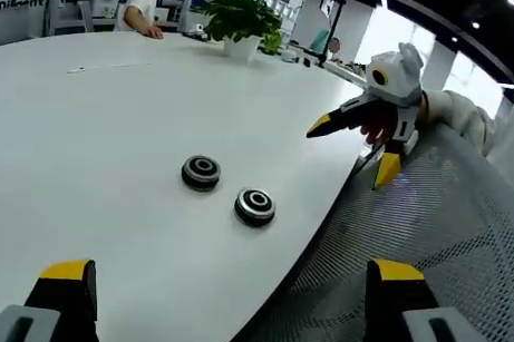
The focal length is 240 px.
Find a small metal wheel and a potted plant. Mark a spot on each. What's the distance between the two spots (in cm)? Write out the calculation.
Small metal wheel: at (199, 172), depth ~ 25.4 cm
Potted plant: at (241, 21), depth ~ 81.0 cm
Gap in the image plane ~ 54.4 cm
Depth gap = 81.0 - 25.4 = 55.6 cm
Total distance = sqrt(gap in the image plane**2 + depth gap**2) = sqrt(54.4**2 + 55.6**2) = 77.8 cm
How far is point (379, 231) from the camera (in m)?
0.230
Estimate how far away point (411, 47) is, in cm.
22.1
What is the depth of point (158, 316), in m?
0.135
